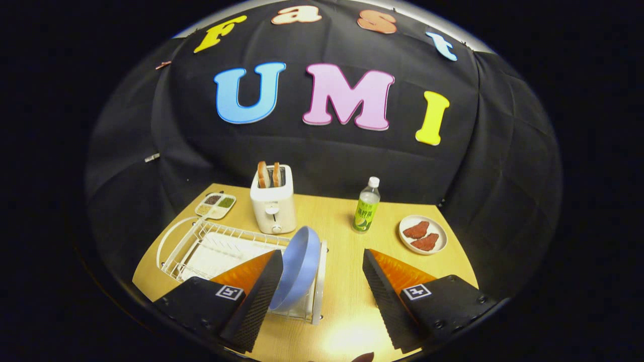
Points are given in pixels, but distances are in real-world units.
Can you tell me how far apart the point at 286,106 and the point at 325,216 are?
49.0 centimetres

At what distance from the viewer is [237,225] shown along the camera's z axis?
1.558 ft

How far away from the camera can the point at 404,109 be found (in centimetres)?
55.4

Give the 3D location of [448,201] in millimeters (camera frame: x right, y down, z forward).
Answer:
(776, 100, 841)

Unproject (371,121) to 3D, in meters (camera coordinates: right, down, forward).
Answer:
(0.177, -0.299, 0.583)

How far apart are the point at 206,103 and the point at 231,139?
24.6cm

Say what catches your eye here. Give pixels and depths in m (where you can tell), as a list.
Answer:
- green-labelled bottle (366,207): 0.451 m
- blue plate (300,268)
- white toaster (273,204): 0.402 m
- small divided tray (215,204): 0.522 m
- white wire dish rack (201,244)

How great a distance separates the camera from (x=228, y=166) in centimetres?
66.9

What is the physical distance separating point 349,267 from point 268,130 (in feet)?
2.014

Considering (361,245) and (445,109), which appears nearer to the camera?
(361,245)

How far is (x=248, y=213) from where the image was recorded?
0.529 m

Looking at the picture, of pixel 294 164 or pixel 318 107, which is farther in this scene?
pixel 294 164

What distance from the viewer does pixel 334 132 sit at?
60.7cm

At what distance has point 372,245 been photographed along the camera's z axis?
465 millimetres

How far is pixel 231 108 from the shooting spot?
50.9 cm

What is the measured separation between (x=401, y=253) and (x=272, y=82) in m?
0.811

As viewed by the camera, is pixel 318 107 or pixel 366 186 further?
pixel 366 186

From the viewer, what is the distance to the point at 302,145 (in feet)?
2.073
